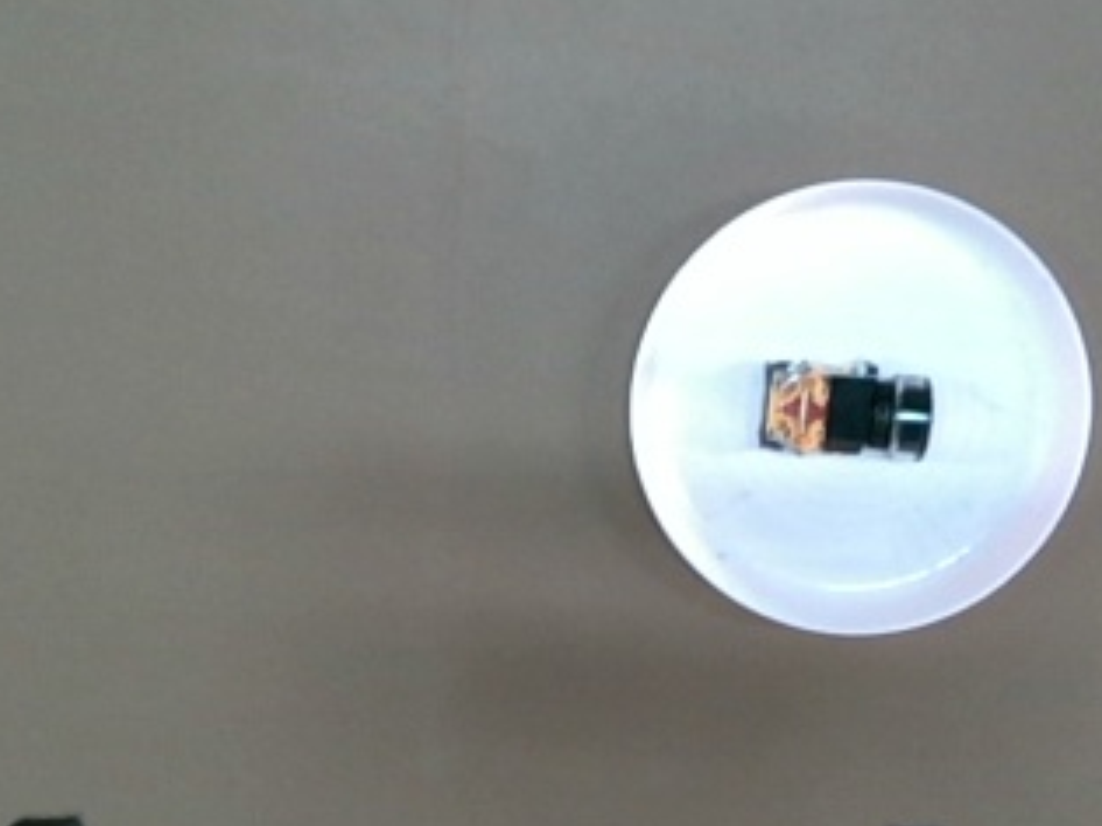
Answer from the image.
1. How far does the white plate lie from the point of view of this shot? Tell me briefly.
0.552 meters or so.
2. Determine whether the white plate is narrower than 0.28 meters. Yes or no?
Yes
